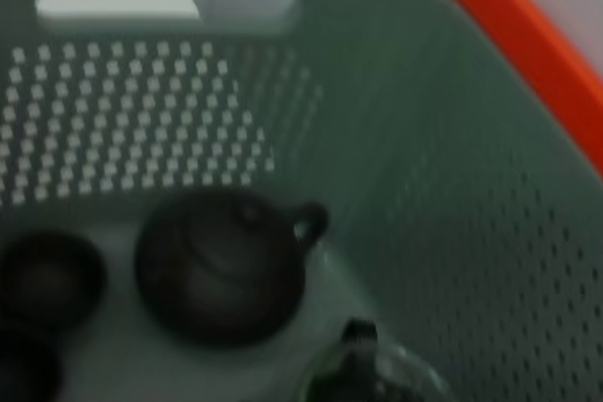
Question: Judging by the image, how wide do you think the teapot at (224,276) is? Give it in inches.
Answer: around 3.0 inches

